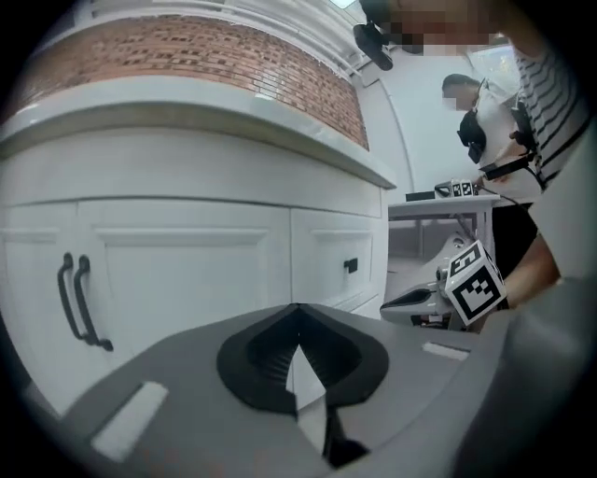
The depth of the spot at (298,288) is 214 mm.
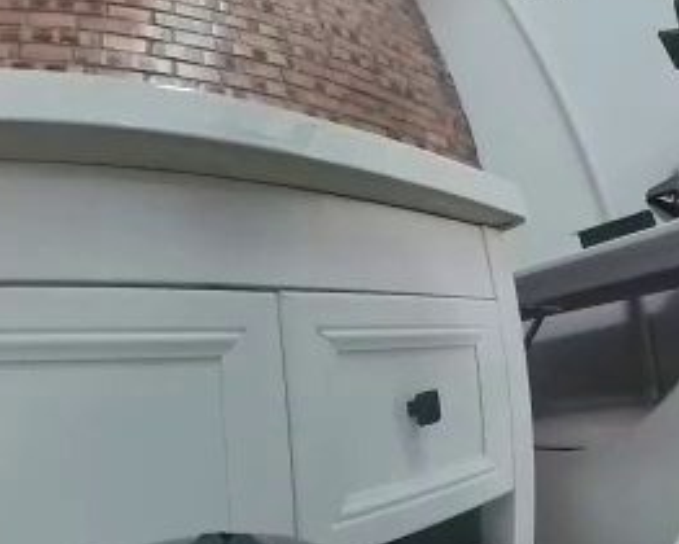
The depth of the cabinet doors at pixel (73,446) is 183 mm.
